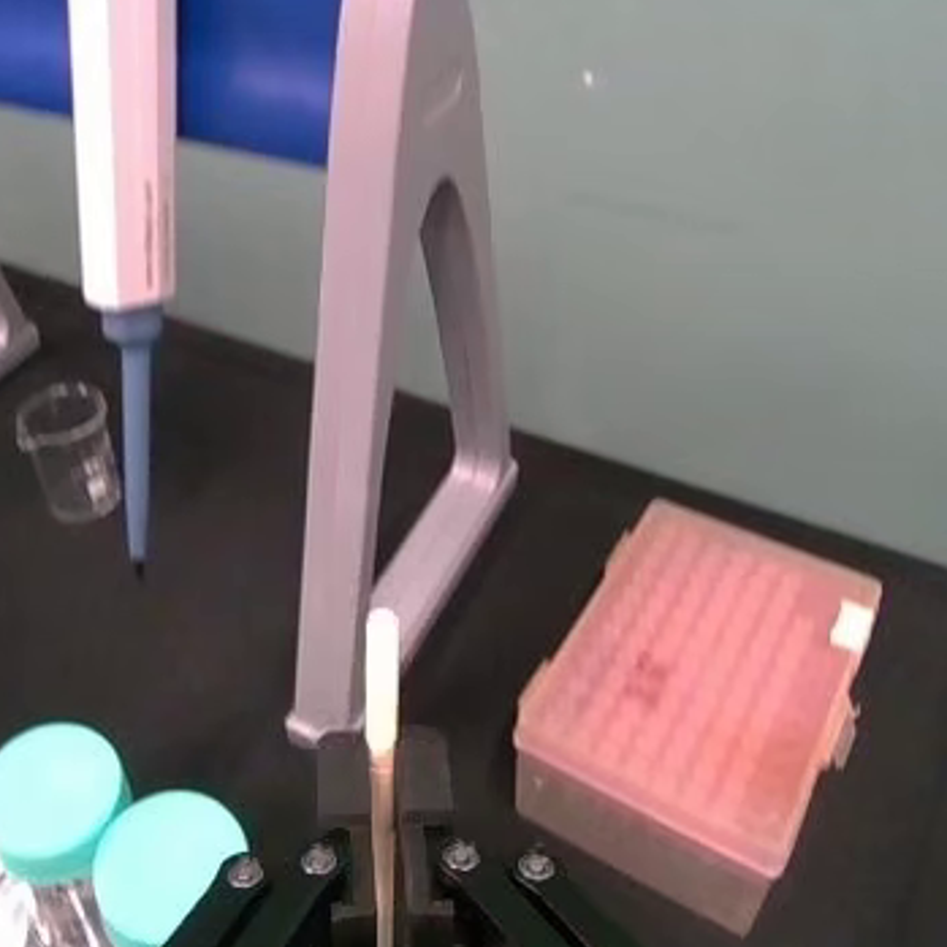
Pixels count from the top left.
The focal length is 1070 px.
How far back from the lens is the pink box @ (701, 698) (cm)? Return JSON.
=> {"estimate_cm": 33.7}
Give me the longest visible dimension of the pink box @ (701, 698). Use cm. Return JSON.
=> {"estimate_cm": 12.6}
